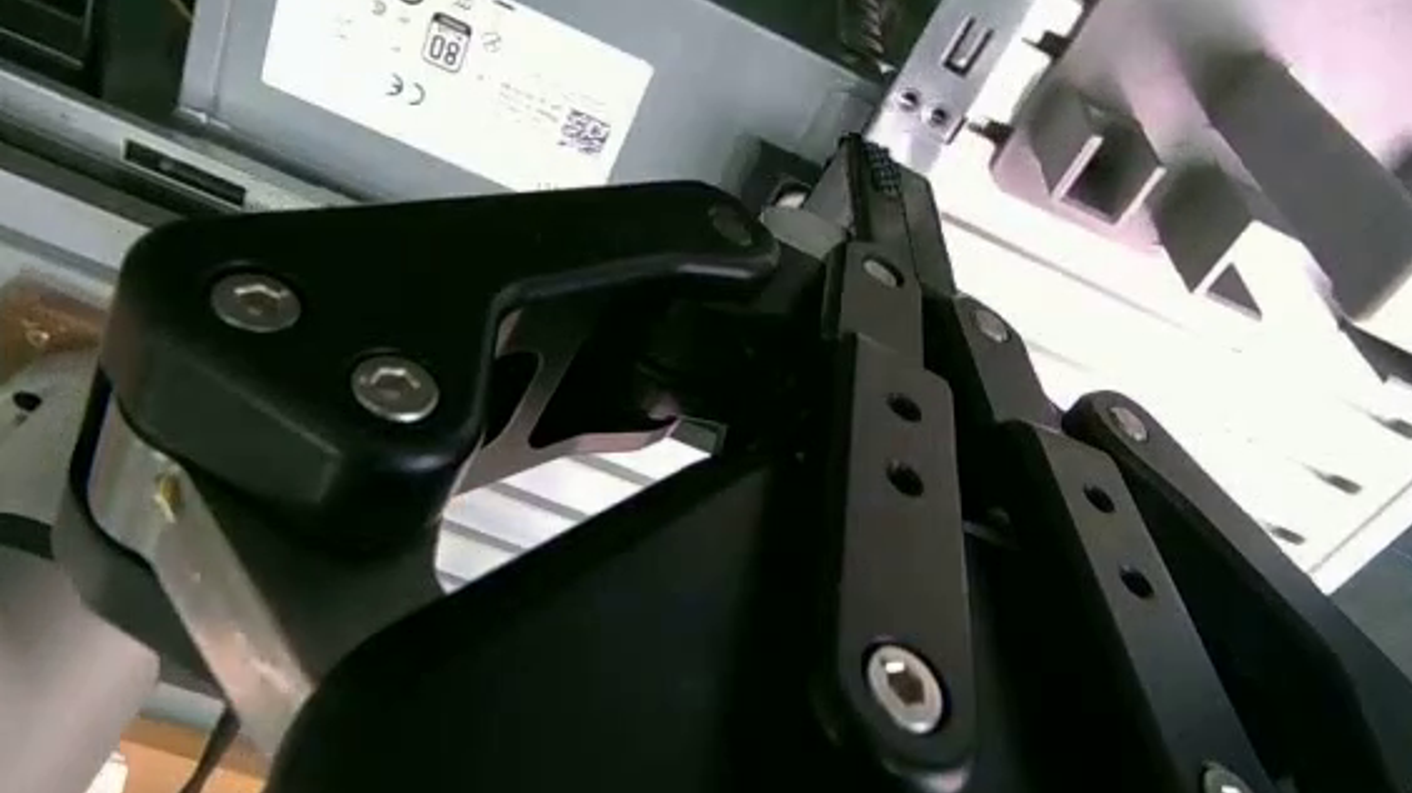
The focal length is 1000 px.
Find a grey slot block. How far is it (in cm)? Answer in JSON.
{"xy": [1410, 283], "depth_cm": 24.5}
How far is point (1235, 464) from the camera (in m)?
0.47
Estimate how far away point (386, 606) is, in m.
0.07
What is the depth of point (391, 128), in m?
0.22
